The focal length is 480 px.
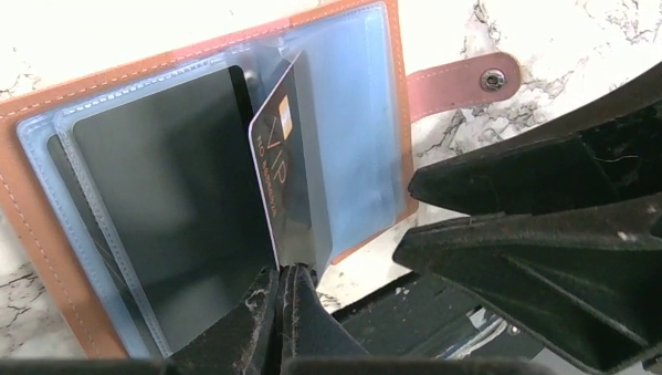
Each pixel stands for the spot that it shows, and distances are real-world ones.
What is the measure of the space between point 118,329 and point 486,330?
240 mm

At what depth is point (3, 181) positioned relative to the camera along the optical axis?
12.3 cm

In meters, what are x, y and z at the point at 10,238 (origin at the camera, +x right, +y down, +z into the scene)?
(-0.090, 0.014, 0.128)

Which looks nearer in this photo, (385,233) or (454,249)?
(454,249)

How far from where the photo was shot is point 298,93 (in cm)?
16.6

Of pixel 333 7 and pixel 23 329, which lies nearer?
pixel 23 329

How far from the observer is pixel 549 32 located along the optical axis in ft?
0.978

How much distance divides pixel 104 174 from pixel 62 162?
12mm

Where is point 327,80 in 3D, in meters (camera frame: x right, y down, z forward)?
(-0.002, -0.041, 0.185)

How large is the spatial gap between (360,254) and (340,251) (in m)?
0.017

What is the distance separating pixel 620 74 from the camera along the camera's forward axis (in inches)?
14.87

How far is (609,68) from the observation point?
14.24 inches

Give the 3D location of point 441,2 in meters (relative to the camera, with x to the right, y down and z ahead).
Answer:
(0.051, -0.085, 0.229)

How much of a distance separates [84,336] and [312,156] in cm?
9.7

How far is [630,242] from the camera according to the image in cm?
12.7

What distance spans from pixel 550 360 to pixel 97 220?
1.236 ft

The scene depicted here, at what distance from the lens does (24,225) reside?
0.128 m

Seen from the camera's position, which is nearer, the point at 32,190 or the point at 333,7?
the point at 32,190

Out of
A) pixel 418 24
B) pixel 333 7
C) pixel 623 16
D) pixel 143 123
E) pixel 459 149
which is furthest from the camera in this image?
pixel 623 16

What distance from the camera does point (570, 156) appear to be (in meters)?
0.167

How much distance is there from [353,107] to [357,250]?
0.217 ft

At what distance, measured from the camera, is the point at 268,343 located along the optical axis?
0.282 feet

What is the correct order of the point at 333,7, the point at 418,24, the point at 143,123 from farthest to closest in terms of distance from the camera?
1. the point at 418,24
2. the point at 333,7
3. the point at 143,123
